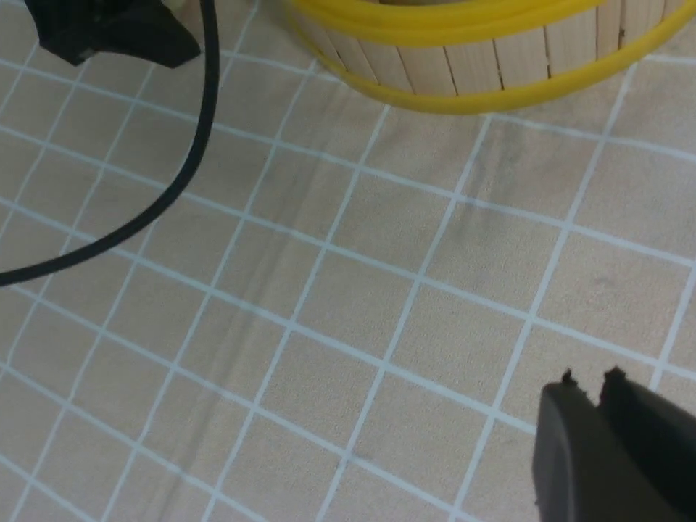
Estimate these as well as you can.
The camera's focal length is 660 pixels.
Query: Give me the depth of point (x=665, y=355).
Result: 253 millimeters
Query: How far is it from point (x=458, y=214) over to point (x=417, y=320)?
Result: 51 millimeters
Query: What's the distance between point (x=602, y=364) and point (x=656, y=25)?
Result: 139 millimeters
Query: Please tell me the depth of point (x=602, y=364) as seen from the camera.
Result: 260 millimeters
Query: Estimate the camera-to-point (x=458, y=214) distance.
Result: 298 millimeters
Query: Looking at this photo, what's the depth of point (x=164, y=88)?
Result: 384 millimeters
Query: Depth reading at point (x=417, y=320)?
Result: 291 millimeters
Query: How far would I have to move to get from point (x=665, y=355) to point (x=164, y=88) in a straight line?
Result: 296 millimeters
